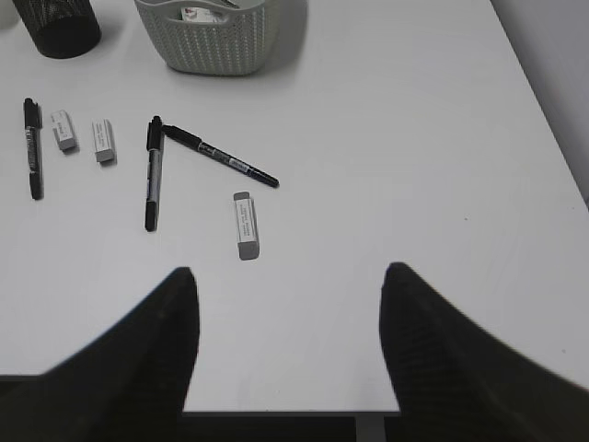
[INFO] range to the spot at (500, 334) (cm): 34.4
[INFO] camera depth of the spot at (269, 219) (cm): 40.7
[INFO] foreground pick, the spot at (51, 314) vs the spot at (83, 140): spot at (51, 314)
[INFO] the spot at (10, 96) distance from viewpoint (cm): 50.8
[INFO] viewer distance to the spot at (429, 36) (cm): 56.6
